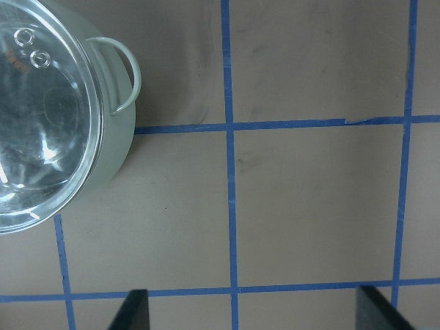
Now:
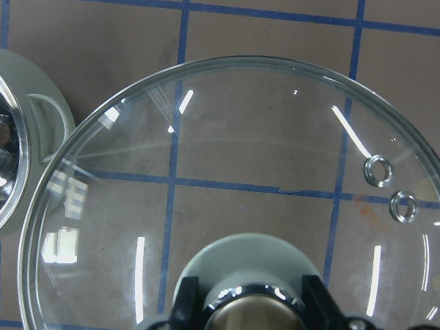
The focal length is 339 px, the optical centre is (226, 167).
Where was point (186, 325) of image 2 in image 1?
on the gripper
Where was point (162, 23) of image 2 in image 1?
out of view
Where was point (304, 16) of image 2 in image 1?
out of view
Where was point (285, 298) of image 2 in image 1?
out of view
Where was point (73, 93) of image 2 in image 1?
hidden
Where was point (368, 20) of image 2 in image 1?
out of view
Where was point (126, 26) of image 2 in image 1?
out of view
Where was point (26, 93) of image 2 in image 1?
[85, 37]
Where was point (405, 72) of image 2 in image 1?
out of view
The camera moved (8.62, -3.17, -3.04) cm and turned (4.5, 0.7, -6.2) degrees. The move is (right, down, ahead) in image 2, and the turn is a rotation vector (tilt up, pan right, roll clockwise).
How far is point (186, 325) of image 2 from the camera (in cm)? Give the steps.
In image 1: it moves with the camera, so can't triangulate
Depth by eye ≈ 11.5 cm
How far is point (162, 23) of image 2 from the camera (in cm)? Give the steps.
In image 1: out of view, so can't triangulate
Depth by eye ≈ 45.3 cm
